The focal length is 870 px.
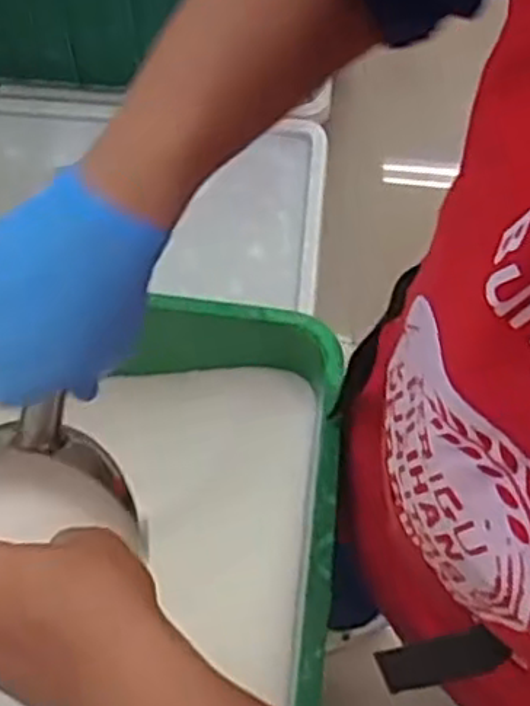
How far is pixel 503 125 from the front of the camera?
1.116 feet

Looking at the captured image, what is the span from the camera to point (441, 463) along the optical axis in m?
0.37

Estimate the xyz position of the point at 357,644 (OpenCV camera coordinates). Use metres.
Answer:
(0.128, 0.414, 1.340)

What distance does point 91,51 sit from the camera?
117.6 cm

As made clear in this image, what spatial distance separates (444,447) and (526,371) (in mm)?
51

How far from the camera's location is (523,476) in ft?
1.15

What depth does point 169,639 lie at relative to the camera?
402mm

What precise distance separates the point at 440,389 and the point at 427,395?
0.02 meters

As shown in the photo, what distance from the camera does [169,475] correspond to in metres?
0.81

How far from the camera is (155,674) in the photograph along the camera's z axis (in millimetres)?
390

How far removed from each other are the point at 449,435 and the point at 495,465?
0.065 feet

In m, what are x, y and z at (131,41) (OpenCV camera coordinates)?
(-0.180, -0.423, 1.129)

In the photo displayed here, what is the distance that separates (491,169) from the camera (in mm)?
359

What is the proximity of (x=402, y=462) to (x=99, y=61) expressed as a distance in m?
0.94

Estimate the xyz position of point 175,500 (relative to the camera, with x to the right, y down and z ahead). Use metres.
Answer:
(-0.084, 0.133, 0.817)

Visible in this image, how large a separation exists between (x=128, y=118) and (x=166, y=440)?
451mm

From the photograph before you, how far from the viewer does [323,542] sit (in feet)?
2.23
